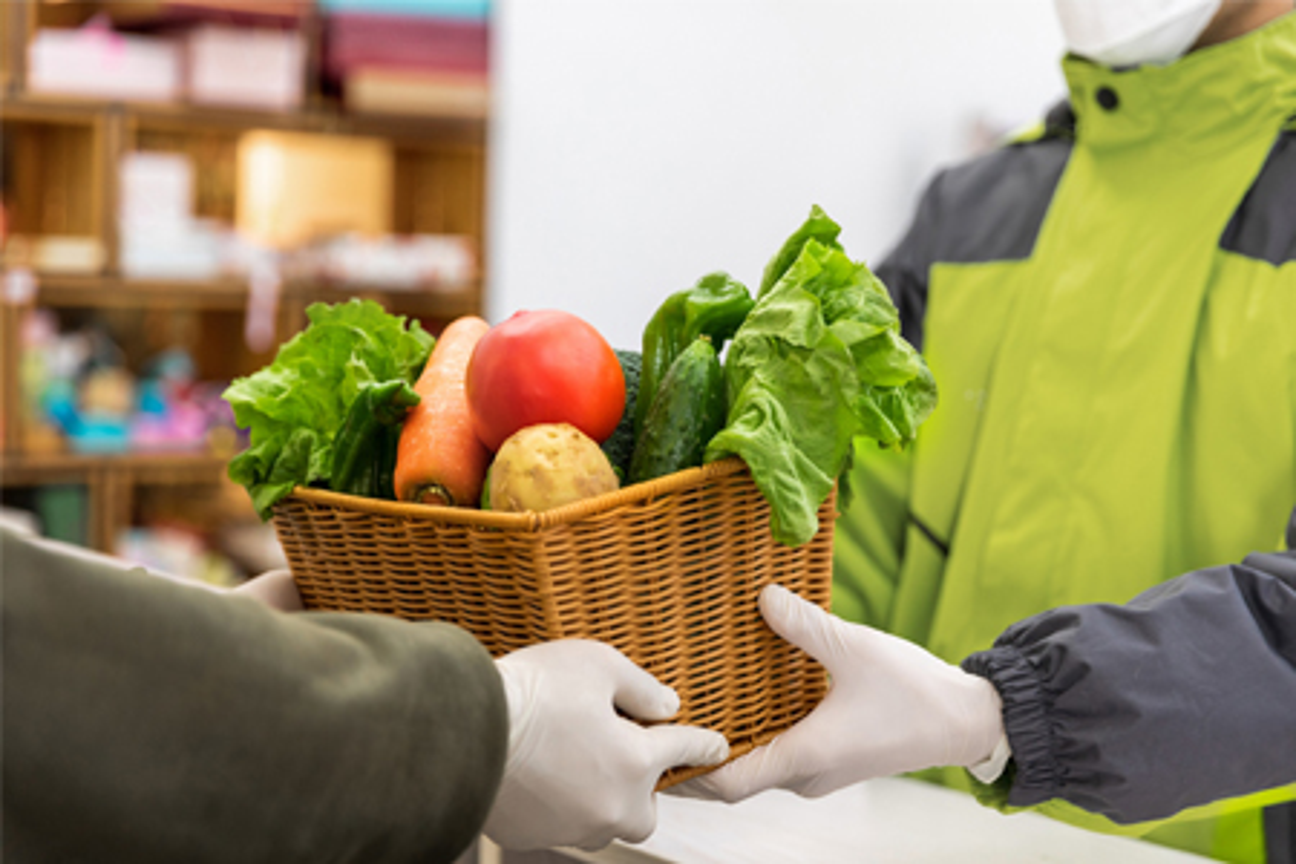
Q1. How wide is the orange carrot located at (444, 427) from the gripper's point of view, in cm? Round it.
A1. 5 cm

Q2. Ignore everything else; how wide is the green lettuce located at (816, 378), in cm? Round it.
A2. 12 cm

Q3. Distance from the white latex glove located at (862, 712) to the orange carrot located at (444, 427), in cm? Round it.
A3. 30 cm

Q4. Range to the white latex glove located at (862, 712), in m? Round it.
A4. 1.16 m

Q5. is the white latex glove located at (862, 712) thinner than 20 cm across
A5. yes

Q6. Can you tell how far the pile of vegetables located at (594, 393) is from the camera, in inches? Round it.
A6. 43 in

